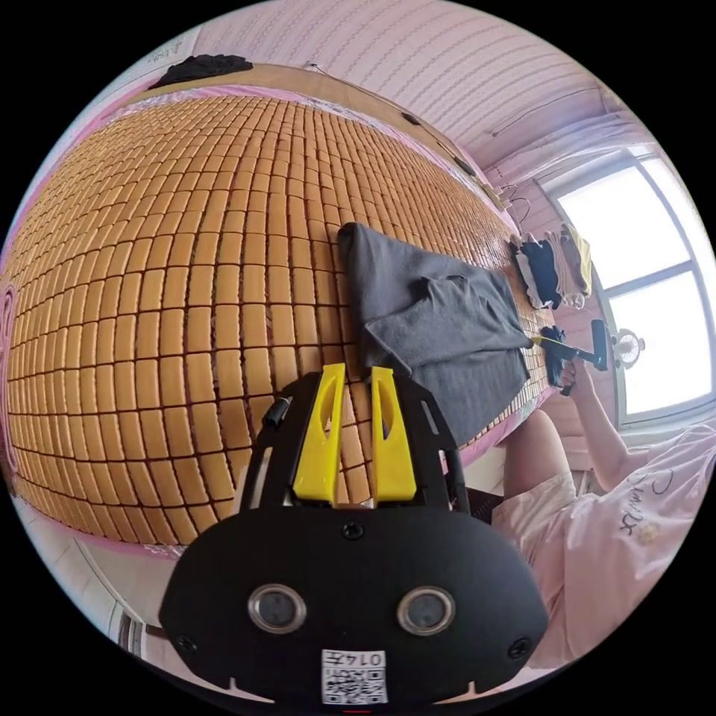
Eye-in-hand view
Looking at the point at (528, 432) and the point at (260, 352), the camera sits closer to the point at (260, 352).
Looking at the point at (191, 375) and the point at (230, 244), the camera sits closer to the point at (191, 375).
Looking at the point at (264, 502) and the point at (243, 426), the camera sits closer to the point at (264, 502).
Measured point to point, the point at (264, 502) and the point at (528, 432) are 0.632 metres apart.
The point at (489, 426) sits 0.295 metres from the camera.
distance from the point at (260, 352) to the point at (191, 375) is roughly 0.057 metres
